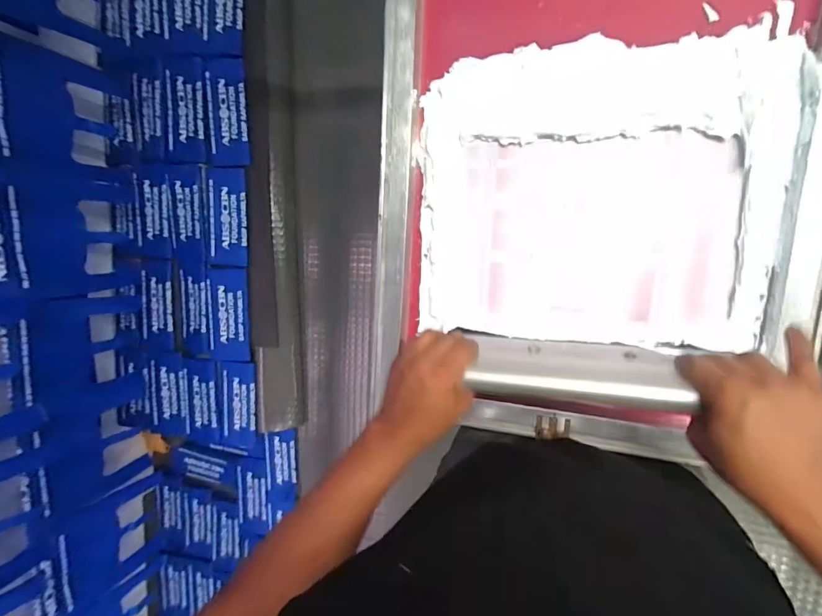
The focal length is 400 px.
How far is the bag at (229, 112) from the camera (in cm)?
134.6
